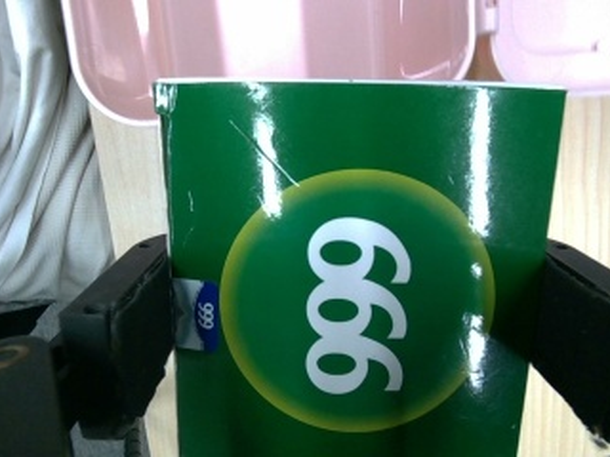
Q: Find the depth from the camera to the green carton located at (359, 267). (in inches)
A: 2.7 inches, roughly.
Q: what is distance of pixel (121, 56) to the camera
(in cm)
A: Roughly 18.4 centimeters from the viewpoint.
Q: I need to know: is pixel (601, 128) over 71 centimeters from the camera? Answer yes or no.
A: no
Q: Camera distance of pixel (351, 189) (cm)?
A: The camera is 6.6 centimeters from pixel (351, 189).
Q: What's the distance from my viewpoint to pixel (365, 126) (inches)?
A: Approximately 2.5 inches.
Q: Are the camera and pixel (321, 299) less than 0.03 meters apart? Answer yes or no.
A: no
